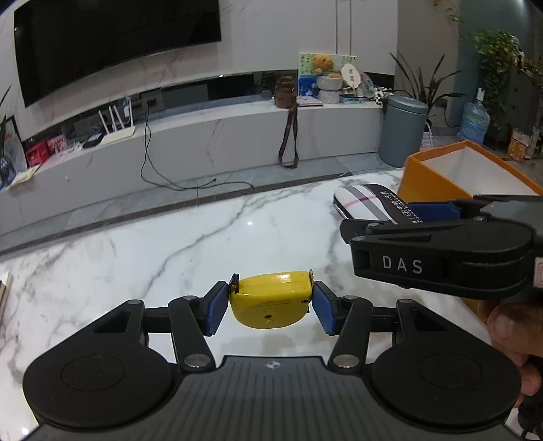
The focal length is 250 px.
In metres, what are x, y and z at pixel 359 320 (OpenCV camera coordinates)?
(0.031, 0.033, 0.083)

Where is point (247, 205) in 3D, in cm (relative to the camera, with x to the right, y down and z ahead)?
(-3.8, -3.4, 38.5)

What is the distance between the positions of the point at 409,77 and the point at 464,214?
5.864ft

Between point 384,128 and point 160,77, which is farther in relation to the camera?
point 384,128

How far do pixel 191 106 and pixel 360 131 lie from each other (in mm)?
965

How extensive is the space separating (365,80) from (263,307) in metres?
1.64

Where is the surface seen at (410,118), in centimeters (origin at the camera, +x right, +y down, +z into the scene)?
(71.8, -56.7, 109.5)

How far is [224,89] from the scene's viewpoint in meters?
1.25

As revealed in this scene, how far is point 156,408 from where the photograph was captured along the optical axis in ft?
0.14

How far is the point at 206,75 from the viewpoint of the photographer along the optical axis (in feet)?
3.77

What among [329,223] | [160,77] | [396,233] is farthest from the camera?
[160,77]

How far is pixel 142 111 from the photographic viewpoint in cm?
111.9

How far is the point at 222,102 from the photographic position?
1.28 m

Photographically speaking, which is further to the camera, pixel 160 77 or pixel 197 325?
pixel 160 77

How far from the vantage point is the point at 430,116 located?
1660 millimetres

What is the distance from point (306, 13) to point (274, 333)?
5.001ft

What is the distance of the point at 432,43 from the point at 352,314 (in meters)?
2.16

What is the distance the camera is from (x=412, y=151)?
1219 mm

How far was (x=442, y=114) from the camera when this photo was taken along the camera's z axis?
1674mm

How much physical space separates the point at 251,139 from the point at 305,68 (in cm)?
55.1

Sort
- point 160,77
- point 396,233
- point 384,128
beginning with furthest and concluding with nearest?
point 384,128
point 160,77
point 396,233

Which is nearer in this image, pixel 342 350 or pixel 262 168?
pixel 342 350

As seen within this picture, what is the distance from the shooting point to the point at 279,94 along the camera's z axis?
3.773 feet
